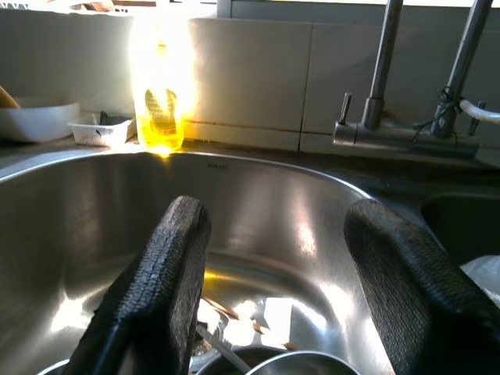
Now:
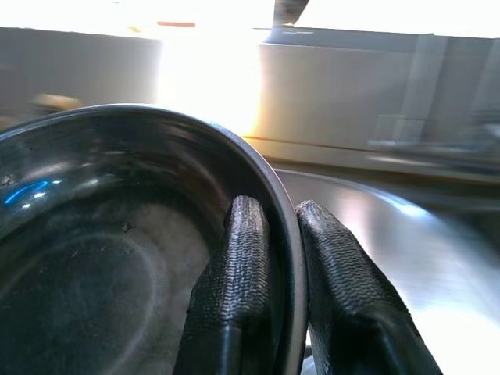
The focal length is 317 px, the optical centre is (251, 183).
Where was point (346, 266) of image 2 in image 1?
on the gripper
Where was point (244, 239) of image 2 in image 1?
on the gripper
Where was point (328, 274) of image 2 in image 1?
on the gripper
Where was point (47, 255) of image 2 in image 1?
out of view
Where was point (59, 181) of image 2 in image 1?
out of view
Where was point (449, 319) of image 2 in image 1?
hidden
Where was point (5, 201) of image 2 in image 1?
out of view
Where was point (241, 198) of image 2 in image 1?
on the gripper
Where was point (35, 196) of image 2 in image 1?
out of view
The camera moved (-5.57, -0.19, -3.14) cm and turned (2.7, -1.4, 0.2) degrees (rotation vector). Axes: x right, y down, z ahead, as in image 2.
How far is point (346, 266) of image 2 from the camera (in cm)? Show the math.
Same point in image 1: it moves with the camera, so can't triangulate
Estimated depth ~ 6.6 cm
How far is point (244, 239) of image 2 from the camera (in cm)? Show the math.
Same point in image 1: it moves with the camera, so can't triangulate
Estimated depth ~ 7.2 cm
